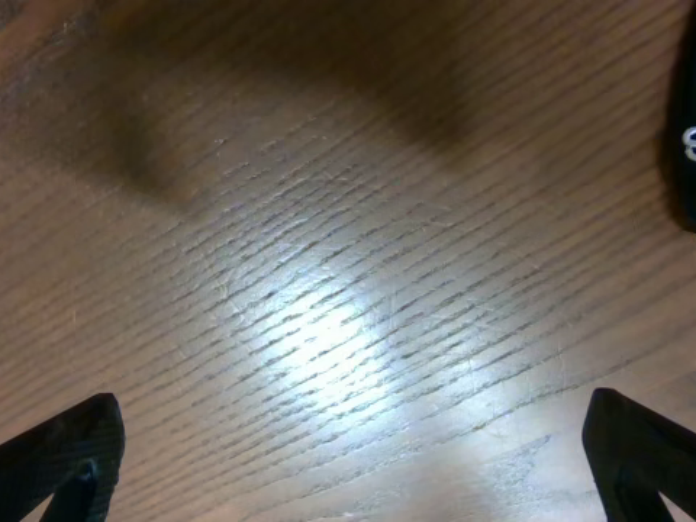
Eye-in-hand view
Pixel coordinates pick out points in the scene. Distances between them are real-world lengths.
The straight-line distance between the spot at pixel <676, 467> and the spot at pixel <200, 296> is 12.1cm.
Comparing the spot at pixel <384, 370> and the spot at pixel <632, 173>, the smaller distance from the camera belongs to the spot at pixel <632, 173>.
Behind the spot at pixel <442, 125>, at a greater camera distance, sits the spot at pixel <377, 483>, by 4.9cm.
